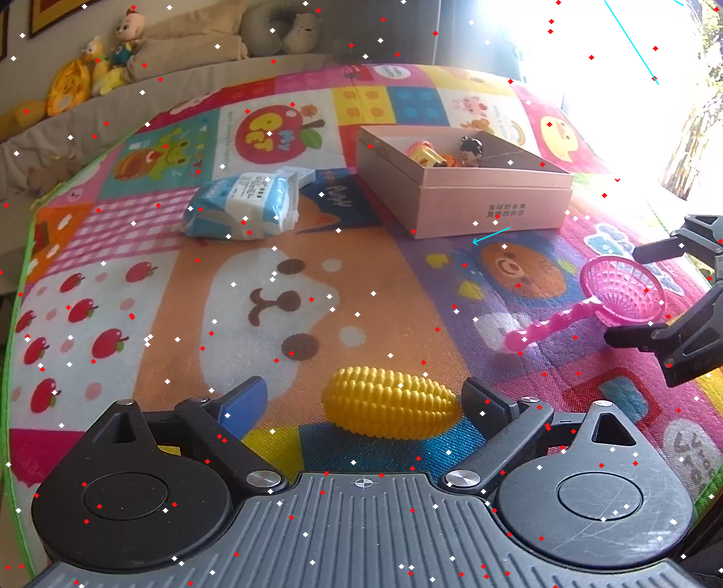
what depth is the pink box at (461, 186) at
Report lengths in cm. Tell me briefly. 27.8 centimetres from the camera.
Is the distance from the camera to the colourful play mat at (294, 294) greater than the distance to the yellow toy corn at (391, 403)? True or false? True.
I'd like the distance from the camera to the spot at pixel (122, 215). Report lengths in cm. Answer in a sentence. It's about 36.0 centimetres away.
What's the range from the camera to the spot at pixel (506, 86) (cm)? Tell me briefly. Approximately 58.7 centimetres.
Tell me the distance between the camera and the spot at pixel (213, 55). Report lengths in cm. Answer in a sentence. Its depth is about 88.9 centimetres.
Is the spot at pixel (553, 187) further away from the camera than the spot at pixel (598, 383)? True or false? True.
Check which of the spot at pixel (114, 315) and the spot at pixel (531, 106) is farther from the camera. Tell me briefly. Probably the spot at pixel (531, 106).
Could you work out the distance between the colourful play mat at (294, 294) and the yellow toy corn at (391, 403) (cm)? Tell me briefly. Roughly 13.5 centimetres in a straight line.
